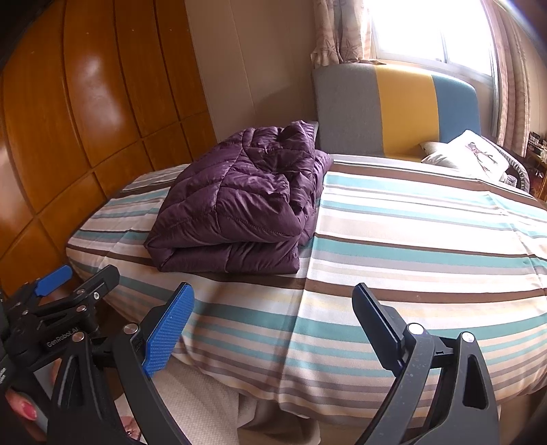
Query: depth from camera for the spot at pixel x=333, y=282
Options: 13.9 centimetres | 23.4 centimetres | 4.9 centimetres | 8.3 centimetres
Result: 23.4 centimetres
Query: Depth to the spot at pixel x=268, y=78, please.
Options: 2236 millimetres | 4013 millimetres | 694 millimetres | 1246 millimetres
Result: 1246 millimetres
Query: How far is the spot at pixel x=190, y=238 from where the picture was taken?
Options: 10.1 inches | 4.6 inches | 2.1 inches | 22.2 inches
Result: 10.1 inches
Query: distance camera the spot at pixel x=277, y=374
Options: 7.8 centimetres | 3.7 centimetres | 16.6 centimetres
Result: 16.6 centimetres
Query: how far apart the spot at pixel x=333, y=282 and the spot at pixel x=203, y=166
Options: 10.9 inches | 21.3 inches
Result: 10.9 inches
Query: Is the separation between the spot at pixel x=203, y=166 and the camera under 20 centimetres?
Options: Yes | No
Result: No
